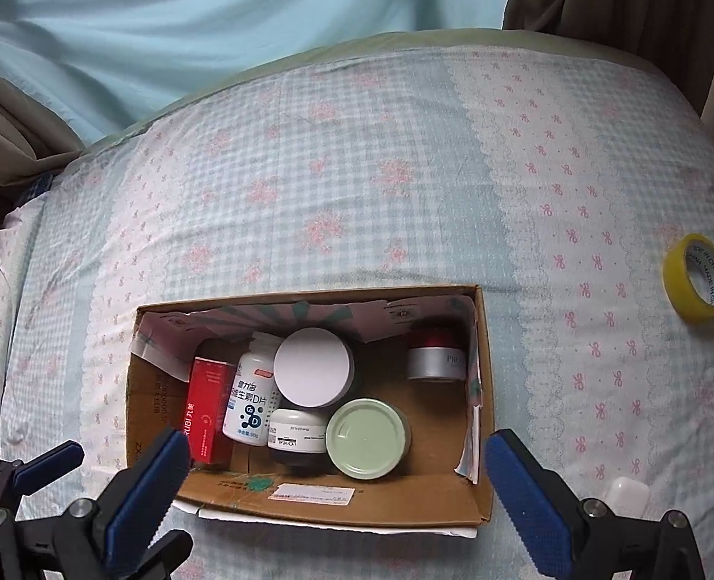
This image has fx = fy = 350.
Give me the depth of point (564,185). In cm, please. Reply in plain English.
From the viewpoint of this photo, point (564,185) is 34 cm away.

If I'm looking through this camera, how far away is the red-and-silver jar (cm)? Reply in plain English. Write "null" for anything that's not in the picture.
The estimated depth of the red-and-silver jar from the camera is 27 cm.

Estimate the camera's range to the open cardboard box at (391,504). In cm, please. Reply in plain English. Write "null" for anything that's not in the picture.
The open cardboard box at (391,504) has a depth from the camera of 22 cm.

At which pixel can you see a red MARUBI carton, and how far away, in cm? Write "null" for anything that's not in the picture.
(208,408), 30 cm

Tell me the distance from the viewpoint to point (349,438). In cm, please. Reply in plain English.
Seen from the camera, point (349,438) lies at a depth of 27 cm.

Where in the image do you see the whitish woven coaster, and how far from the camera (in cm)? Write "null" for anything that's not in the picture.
null

